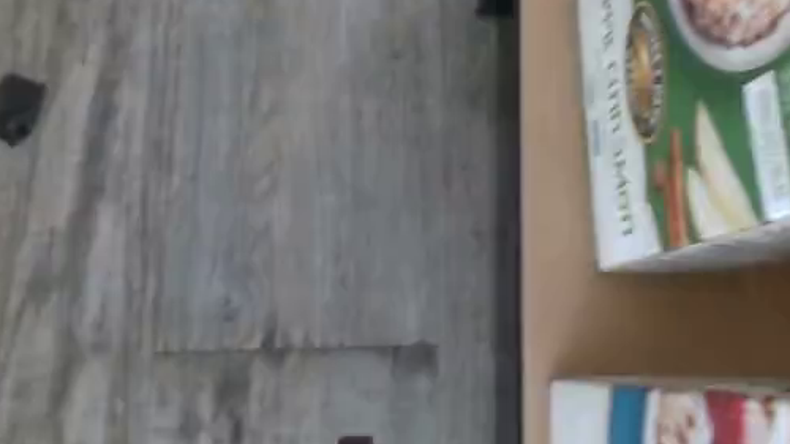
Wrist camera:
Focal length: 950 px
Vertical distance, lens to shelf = 39.6cm
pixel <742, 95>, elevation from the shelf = 15.2cm
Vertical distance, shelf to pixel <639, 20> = 8.5cm
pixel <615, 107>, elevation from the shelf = 5.2cm
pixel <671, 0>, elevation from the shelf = 11.4cm
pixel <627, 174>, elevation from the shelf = 5.8cm
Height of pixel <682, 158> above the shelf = 10.8cm
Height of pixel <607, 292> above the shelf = 0.0cm
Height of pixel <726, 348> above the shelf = 0.0cm
